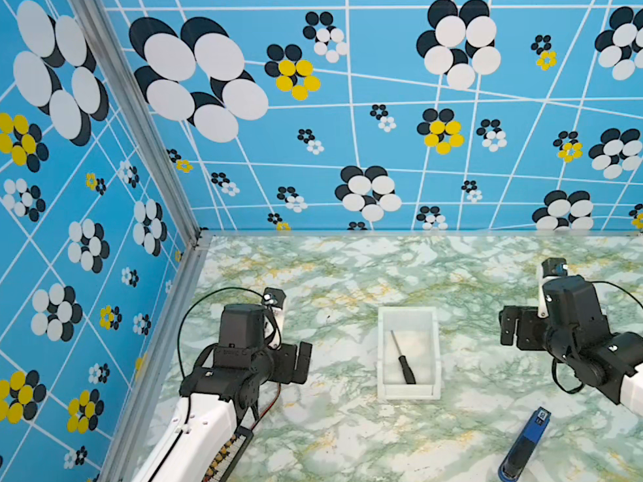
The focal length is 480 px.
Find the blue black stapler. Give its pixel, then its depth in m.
(510, 467), 0.817 m
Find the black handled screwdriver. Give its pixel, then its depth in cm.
(410, 376), 95.7 cm
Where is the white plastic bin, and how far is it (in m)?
(416, 330), 1.040 m
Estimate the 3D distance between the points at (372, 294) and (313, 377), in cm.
24.2
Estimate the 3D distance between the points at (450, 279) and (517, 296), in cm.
15.7
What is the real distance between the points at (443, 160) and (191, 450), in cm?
82.2
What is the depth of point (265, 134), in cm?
105.1
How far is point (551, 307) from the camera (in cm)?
65.3
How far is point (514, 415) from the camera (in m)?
0.924
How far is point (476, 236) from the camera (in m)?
1.225
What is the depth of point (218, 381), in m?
0.590
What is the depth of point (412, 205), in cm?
121.6
